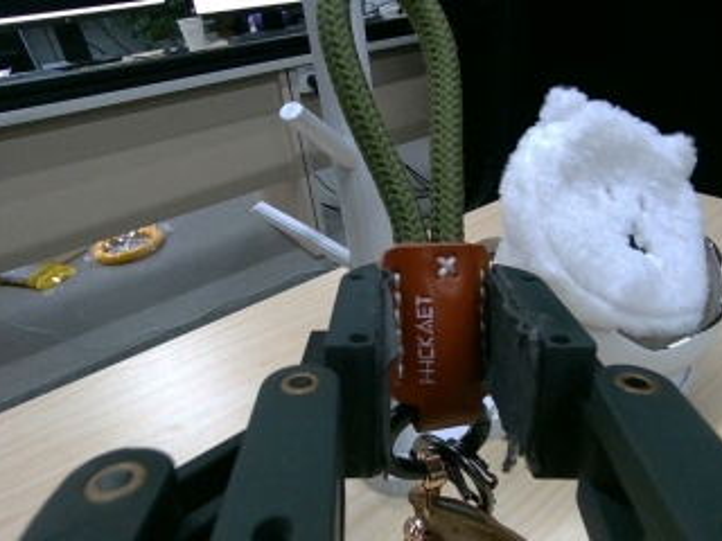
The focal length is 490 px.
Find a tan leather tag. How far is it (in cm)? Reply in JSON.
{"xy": [441, 271], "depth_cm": 9.5}
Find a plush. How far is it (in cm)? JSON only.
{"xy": [603, 219], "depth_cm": 25.4}
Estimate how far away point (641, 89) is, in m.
1.047
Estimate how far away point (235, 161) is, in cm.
157.3
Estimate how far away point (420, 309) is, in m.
0.097
